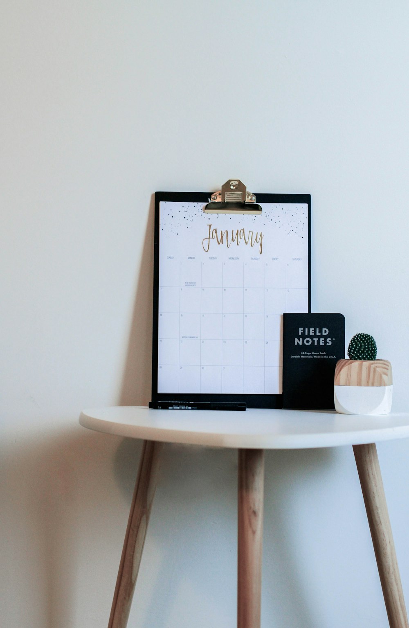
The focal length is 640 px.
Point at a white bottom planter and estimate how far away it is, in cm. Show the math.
Pixel: (363, 399)
Opposite edges: (333, 399), (391, 400)
Size in the image = √((391 − 333)² + (400 − 399)²) = 58 px
Real size ≈ 7.6 cm
Depth = focal length × real size ÷ size in the image = 640 × 7.6 ÷ 58 = 83.9 cm
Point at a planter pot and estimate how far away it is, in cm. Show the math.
Pixel: (363, 387)
Opposite edges: (333, 387), (391, 386)
Size in the image = √((391 − 333)² + (387 − 386)²) = 58 px
Real size ≈ 7.7 cm
Depth = focal length × real size ÷ size in the image = 640 × 7.7 ÷ 58 = 85.0 cm
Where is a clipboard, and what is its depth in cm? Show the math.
Pixel: (226, 294)
Opposite edges: (205, 407), (245, 187)
Size in the image = √((245 − 205)² + (407 − 187)²) = 224 px
Real size ≈ 33.8 cm
Depth = focal length × real size ÷ size in the image = 640 × 33.8 ÷ 224 = 96.6 cm
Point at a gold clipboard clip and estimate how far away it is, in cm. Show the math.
Pixel: (232, 199)
Opposite edges: (205, 205), (255, 199)
Size in the image = √((255 − 205)² + (205 − 199)²) = 50 px
Real size ≈ 7.7 cm
Depth = focal length × real size ÷ size in the image = 640 × 7.7 ÷ 50 = 98.6 cm
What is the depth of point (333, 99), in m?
1.00
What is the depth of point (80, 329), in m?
0.99
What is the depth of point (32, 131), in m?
1.00
